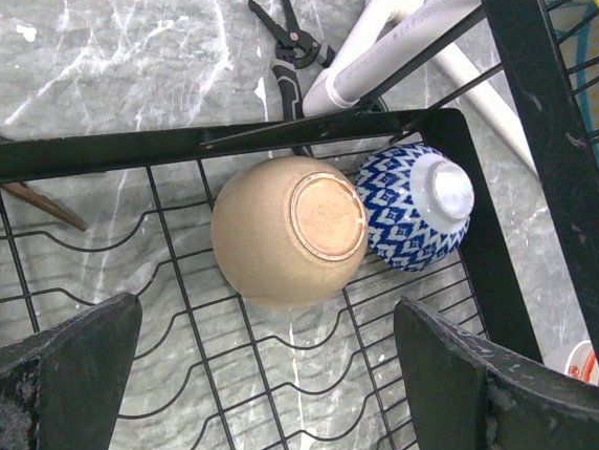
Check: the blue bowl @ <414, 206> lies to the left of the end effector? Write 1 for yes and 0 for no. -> 0
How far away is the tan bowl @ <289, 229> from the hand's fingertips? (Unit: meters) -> 0.132
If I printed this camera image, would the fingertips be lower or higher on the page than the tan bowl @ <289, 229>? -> lower
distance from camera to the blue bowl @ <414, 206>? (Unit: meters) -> 0.358
